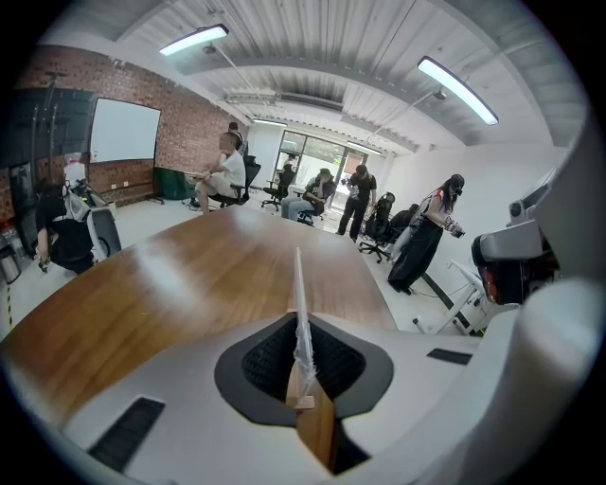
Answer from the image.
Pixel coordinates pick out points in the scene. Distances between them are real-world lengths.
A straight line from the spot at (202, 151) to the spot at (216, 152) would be 0.65 m long.
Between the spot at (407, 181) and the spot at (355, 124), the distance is 2.32 m.
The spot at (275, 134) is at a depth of 4.65 m.
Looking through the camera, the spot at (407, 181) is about 3.67 m away.
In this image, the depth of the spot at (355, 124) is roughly 3.24 m.
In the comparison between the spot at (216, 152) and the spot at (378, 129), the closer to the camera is the spot at (378, 129).
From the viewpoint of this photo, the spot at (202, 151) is 3.06 m away.
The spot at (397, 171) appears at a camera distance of 4.27 m.
